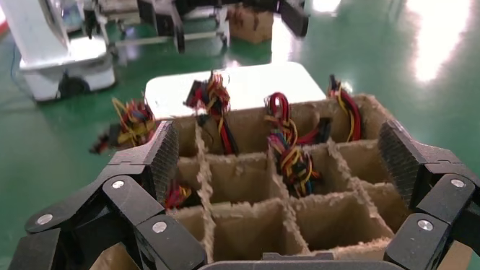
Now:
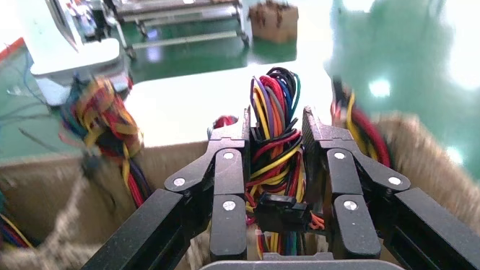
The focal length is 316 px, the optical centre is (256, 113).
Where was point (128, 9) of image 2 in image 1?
[111, 8]
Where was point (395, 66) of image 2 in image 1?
[358, 65]
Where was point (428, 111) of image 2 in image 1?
[386, 105]
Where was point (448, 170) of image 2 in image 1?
[388, 118]
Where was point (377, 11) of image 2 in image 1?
[342, 14]
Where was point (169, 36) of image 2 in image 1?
[147, 34]
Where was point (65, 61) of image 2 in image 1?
[54, 58]
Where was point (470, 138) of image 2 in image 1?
[420, 127]
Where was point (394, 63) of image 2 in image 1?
[358, 63]
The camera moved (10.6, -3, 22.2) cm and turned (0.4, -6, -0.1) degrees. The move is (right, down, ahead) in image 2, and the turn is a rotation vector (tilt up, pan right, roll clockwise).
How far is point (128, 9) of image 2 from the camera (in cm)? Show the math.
In image 1: (111, 8)
Lens distortion: small
With the camera's turn undone = (111, 8) rotated by (-0.4, 6, 0.1) degrees = (150, 14)
Disparity in x = 150 - 128 = 22 px
Pixels from centre = 150 - 256 = -106 px
Depth = (focal length * move right - pixels from centre * move ahead) / disparity = (316 * 10.6 - (-106) * 22.2) / 22 = (3349.6 - (-2353.2)) / 22 = 5702.8 / 22 = 259.2 cm
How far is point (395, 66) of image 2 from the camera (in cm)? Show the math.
In image 1: (358, 65)
Lens distortion: small
With the camera's turn undone = (358, 65) rotated by (-0.4, 6, 0.1) degrees = (396, 66)
Disparity in x = 396 - 395 = 1 px, too small to triangulate
Depth: about 248.2 cm
